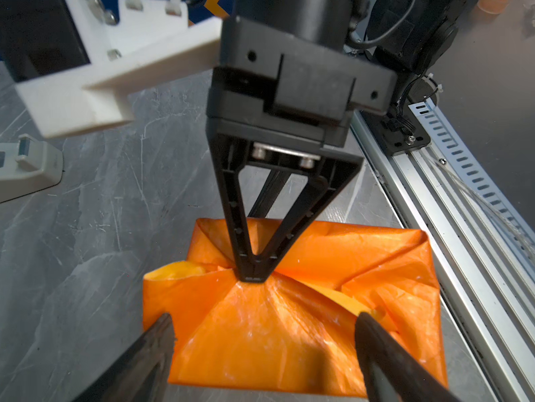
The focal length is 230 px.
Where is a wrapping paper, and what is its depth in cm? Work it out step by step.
Pixel: (268, 335)
Edge pixels: (143, 305), (439, 311)
Apparent size = √((439 − 143)² + (311 − 305)²) = 296 px
Actual size ≈ 14.5 cm
Depth = focal length × actual size / apparent size = 230 × 14.5 / 296 = 11.3 cm
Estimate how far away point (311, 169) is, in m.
0.100
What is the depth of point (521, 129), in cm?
33.9
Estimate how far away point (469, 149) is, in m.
0.321
